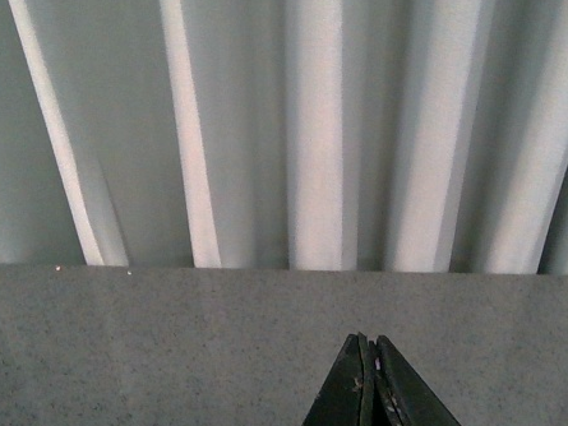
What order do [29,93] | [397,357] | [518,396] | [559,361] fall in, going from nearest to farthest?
[397,357]
[518,396]
[559,361]
[29,93]

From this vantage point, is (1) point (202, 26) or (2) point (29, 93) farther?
(2) point (29, 93)

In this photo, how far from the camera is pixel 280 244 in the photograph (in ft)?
1.998

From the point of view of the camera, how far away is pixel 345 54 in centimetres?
44.7

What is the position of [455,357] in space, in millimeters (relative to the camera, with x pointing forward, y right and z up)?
(444, 154, -131)

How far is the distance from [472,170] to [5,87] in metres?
0.480

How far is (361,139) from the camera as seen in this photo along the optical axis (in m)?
0.512

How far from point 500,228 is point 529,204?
46 mm

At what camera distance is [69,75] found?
1.561ft

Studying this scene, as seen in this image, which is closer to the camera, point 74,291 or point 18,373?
point 18,373

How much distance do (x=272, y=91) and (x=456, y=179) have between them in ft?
0.678

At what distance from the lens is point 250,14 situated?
0.478 metres

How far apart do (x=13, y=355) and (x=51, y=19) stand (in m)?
0.298

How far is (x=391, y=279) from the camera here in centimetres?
55.3

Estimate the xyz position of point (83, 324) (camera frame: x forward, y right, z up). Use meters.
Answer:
(0.501, -0.195, -0.109)

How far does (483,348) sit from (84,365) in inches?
14.16

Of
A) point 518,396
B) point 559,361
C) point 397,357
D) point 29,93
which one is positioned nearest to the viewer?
point 397,357

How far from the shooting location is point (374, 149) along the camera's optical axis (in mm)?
534

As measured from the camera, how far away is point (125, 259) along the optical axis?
0.600 meters

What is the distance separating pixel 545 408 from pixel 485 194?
0.238m

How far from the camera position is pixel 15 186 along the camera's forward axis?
571 millimetres

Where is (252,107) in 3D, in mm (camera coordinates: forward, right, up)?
(519, -31, 105)

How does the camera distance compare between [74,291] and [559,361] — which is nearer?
[559,361]
